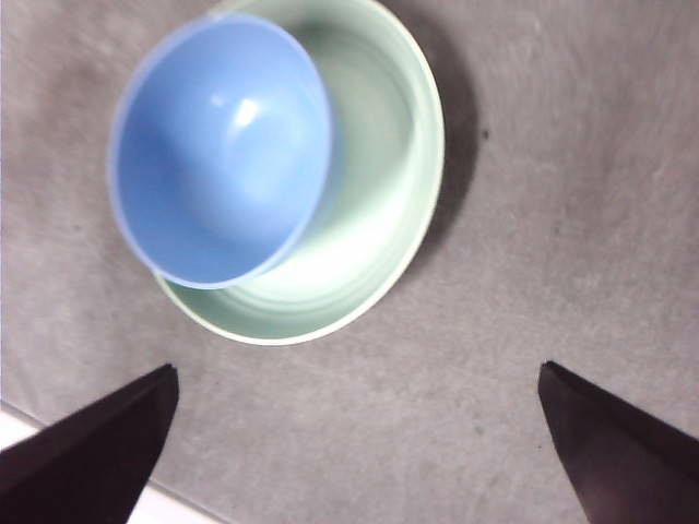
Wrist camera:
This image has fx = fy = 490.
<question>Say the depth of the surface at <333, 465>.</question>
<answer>279 millimetres</answer>
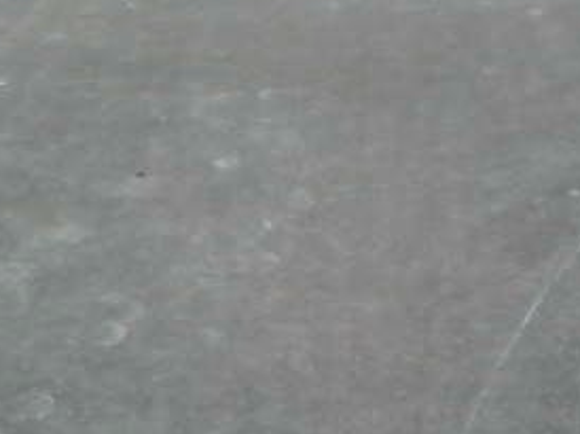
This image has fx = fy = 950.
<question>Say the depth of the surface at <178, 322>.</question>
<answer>354 millimetres</answer>
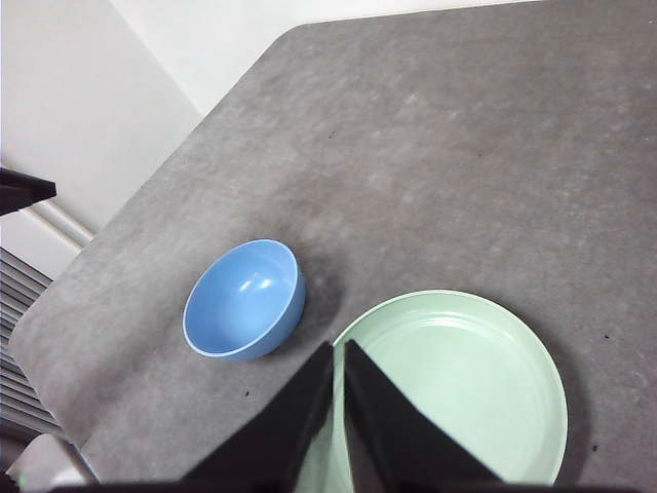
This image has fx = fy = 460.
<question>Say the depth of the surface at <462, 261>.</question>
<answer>442 millimetres</answer>
